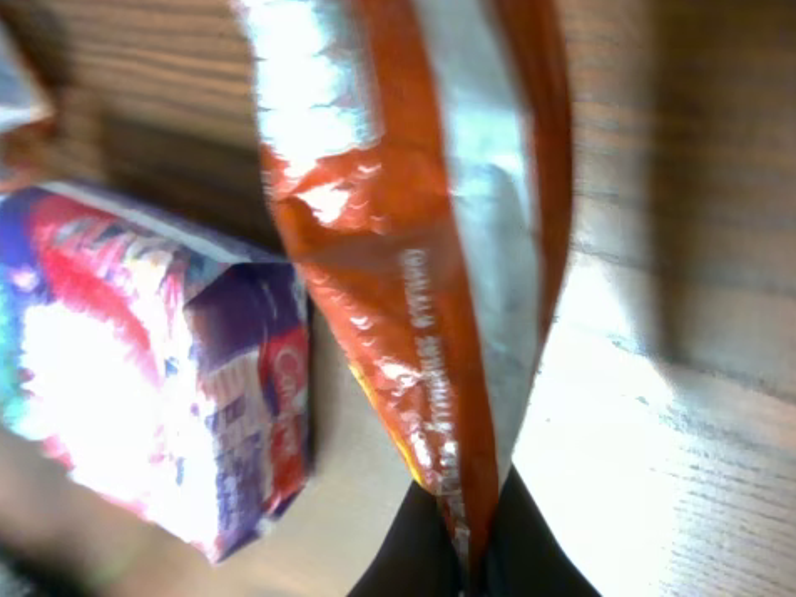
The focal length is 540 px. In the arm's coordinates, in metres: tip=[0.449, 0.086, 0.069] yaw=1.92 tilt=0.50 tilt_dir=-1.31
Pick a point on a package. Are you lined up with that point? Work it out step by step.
Package: at (129, 313)
Going straight down, the gripper lands at: (582, 328)
Gap right in the image ≈ -0.135 m
Gap up in the image ≈ -0.005 m, ignoring height (the point only appears above the landing spot because of the viewpoint)
Image right, in the arm's axes = (cos(yaw), sin(yaw)) = (cos(1.92), sin(1.92)) = (-0.342, 0.940)
Image up, in the arm's axes = (-sin(yaw), cos(yaw)) = (-0.940, -0.342)
Move = gap right × image right + gap up × image up = -0.135 × (-0.342, 0.940) + (-0.005) × (-0.940, -0.342) = (0.051, -0.125) m
New position = tip + move = (0.449, 0.086) + (0.051, -0.125) = (0.500, -0.039) m
Distance to move = √(0.051² + (-0.125)²) = 0.135 m
Lined up (within 0.02 m)? 0.135 ≥ 0.02, so no
